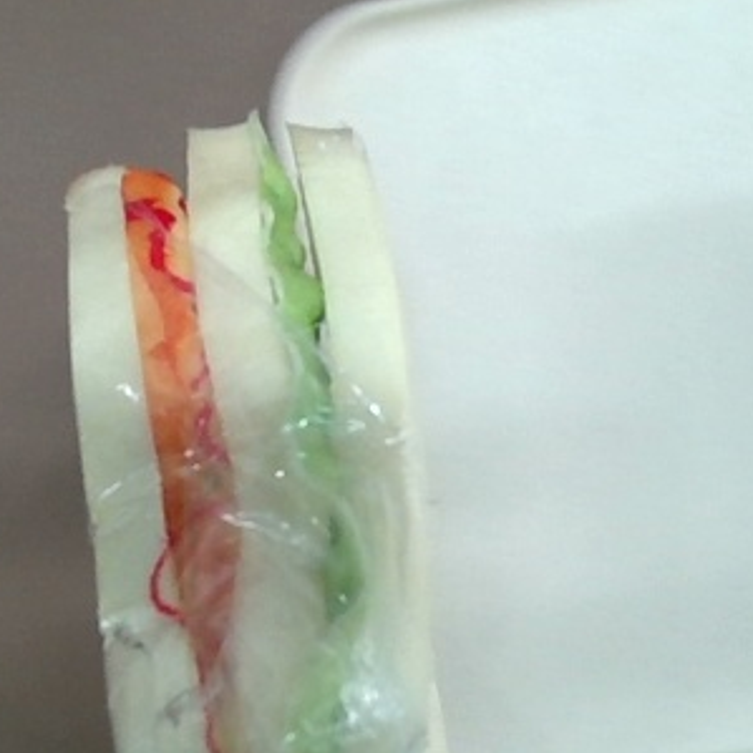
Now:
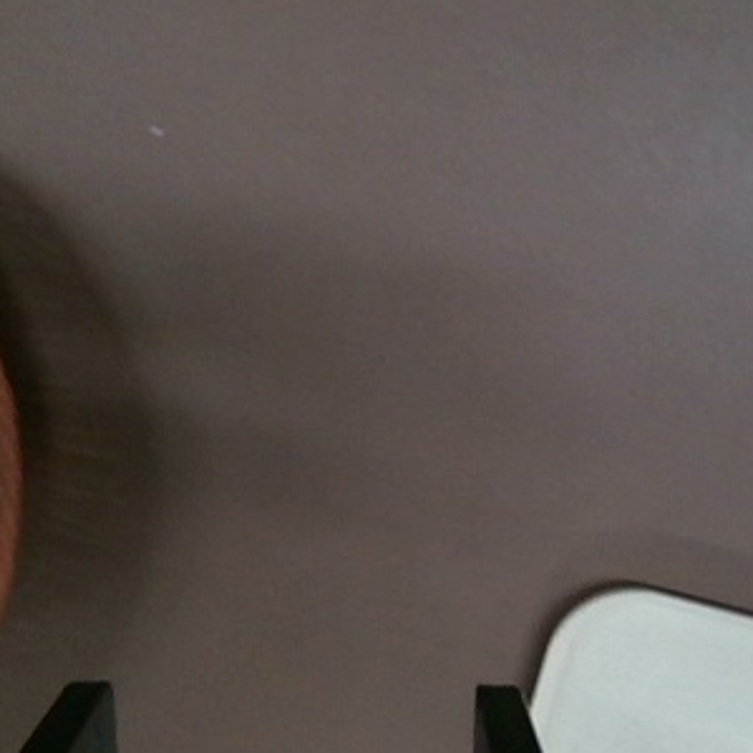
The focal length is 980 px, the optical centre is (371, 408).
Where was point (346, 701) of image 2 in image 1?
hidden
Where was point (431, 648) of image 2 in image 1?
hidden
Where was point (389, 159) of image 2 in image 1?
out of view
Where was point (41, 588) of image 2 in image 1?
out of view
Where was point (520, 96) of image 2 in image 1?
out of view
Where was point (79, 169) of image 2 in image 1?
out of view
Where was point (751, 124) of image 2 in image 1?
out of view
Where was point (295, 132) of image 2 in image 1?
out of view
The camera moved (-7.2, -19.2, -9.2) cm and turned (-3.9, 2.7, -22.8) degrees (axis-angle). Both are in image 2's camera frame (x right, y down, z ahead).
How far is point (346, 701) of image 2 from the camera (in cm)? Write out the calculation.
Same point in image 1: hidden, so can't triangulate
Depth by eye ≈ 40.0 cm
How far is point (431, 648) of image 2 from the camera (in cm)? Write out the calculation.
Same point in image 1: hidden, so can't triangulate
Depth by eye ≈ 39.1 cm
